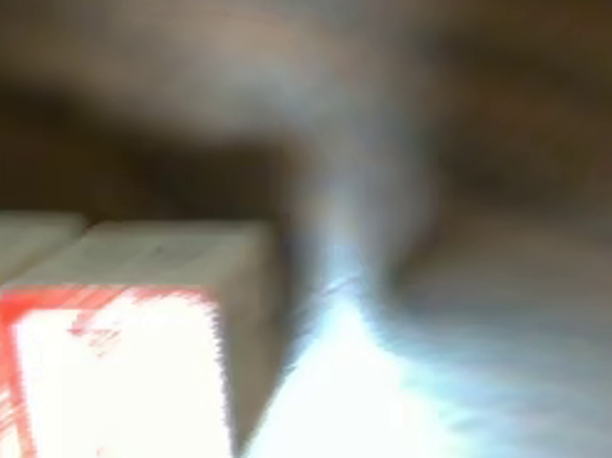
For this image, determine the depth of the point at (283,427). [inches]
Approximately 5.1 in
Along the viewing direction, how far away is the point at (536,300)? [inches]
Approximately 4.6 in
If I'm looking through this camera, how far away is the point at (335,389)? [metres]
Approximately 0.127 m
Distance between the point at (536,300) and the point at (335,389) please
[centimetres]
Approximately 3.4 cm
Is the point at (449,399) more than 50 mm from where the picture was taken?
Yes
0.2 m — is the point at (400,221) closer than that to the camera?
Yes
